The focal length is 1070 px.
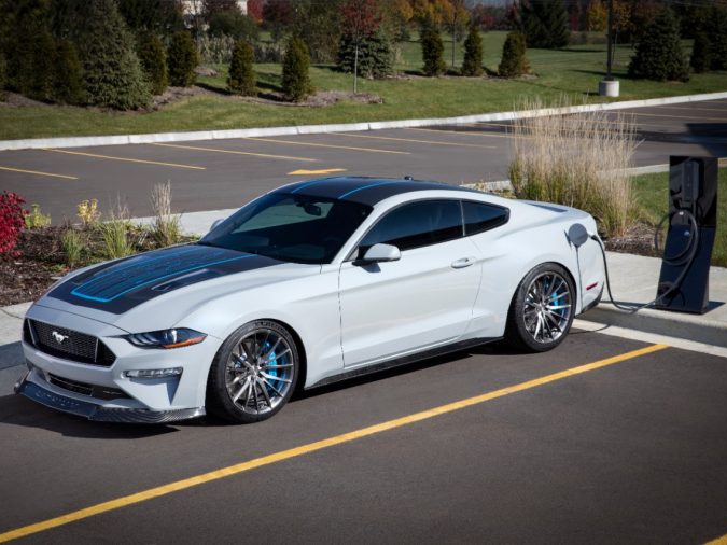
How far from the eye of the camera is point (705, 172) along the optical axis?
945 cm

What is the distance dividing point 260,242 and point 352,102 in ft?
89.8

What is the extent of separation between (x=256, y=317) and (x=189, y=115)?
24432 millimetres

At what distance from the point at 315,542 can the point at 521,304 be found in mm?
3754

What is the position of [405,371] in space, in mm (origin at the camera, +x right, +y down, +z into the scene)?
(332, 779, 8486)

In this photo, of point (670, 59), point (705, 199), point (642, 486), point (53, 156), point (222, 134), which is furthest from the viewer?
point (670, 59)

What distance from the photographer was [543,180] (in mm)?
13982

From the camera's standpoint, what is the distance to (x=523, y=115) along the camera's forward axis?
1523 centimetres

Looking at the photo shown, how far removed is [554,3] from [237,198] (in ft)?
199

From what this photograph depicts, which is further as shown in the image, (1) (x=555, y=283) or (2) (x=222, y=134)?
(2) (x=222, y=134)

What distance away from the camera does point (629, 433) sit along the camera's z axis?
6982 mm

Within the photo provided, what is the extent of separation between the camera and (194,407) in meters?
6.83

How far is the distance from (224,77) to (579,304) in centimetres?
2956

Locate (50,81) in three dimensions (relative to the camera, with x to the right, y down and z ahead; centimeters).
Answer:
(-904, -551, 3092)

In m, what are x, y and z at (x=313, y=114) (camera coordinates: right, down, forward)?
(-1.48, -4.70, 31.99)

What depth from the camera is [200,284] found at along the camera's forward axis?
7.16 meters

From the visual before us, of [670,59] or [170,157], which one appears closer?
[170,157]

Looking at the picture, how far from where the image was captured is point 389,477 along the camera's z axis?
20.4 feet

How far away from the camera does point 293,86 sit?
3414 centimetres

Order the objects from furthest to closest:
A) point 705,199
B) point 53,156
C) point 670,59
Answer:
1. point 670,59
2. point 53,156
3. point 705,199

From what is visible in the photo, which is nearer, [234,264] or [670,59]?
[234,264]

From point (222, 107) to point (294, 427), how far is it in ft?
85.2

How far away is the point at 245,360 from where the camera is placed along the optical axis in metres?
7.02
